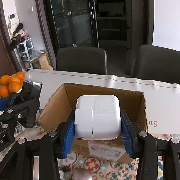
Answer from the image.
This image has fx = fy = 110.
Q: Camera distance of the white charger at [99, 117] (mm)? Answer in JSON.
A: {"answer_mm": 98}
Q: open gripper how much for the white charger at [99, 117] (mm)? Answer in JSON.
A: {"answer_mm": 43}
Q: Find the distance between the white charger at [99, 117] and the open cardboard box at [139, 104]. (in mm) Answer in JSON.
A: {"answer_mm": 220}
